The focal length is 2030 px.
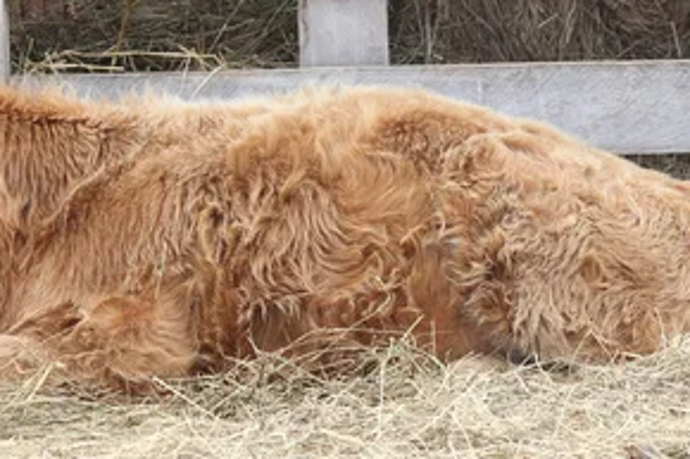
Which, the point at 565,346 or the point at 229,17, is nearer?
the point at 565,346

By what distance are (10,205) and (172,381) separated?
751 millimetres

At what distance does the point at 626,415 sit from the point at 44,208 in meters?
1.86

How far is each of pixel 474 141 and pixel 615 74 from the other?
33.6 inches

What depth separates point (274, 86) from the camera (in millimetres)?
6655

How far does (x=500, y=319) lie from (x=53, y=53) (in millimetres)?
2233

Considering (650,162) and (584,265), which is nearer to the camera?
(584,265)

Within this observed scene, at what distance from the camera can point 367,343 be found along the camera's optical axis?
596 cm

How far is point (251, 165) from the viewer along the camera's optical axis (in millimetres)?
5973

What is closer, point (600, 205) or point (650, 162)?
point (600, 205)

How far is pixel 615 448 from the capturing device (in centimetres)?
496

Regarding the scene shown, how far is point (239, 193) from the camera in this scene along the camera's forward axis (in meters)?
5.94

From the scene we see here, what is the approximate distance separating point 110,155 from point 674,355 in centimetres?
176

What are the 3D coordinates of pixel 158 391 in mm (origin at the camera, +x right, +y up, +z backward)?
(-528, -458, -5712)

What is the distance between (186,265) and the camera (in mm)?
5873

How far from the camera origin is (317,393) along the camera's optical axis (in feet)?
18.8

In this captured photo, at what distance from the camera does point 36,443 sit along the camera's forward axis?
510 cm

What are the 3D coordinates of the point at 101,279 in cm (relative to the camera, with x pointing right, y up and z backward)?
(-71, -15, -589)

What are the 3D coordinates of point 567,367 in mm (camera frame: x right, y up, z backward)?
(652, -406, -6005)

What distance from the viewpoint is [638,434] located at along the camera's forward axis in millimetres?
5122

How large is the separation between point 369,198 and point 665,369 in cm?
97
